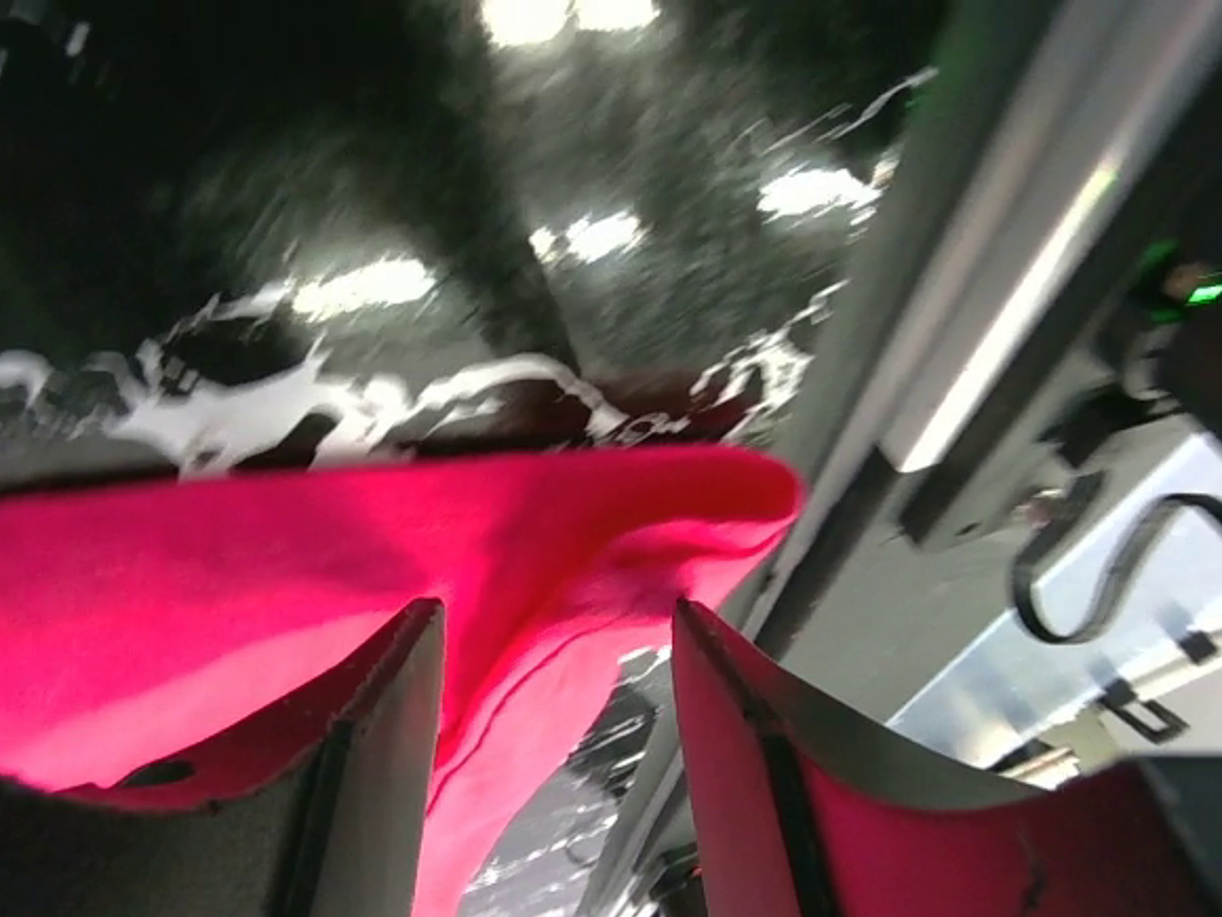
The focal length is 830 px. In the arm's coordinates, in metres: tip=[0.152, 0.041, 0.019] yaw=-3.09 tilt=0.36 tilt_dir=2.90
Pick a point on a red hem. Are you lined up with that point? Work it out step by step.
Red hem: pixel (580, 570)
Spot straight below the gripper: (533, 562)
Offset right in the image ≈ 0.009 m
Offset up in the image ≈ -0.005 m
Image right, in the arm's axes = (cos(yaw), sin(yaw)) = (cos(-3.09), sin(-3.09)) = (-0.999, -0.052)
Image up, in the arm's axes = (-sin(yaw), cos(yaw)) = (0.052, -0.999)
Move = offset right × image right + offset up × image up = 0.009 × (-0.999, -0.052) + (-0.005) × (0.052, -0.999) = (-0.009, 0.005) m
Goal = tip + move = (0.152, 0.041) + (-0.009, 0.005) = (0.143, 0.046) m
Distance to move = √((-0.009)² + 0.005²) = 0.010 m
Lined up (within 0.02 m)? 0.010 < 0.02, so yes
